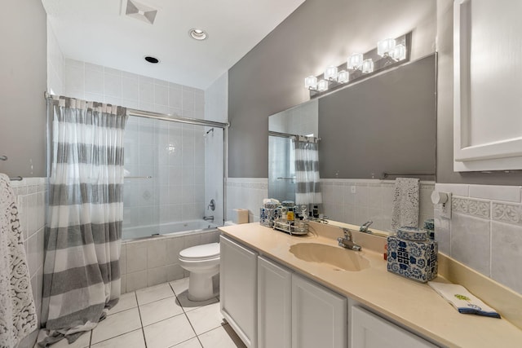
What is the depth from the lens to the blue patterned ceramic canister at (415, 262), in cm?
88.4
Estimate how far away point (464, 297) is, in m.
0.713
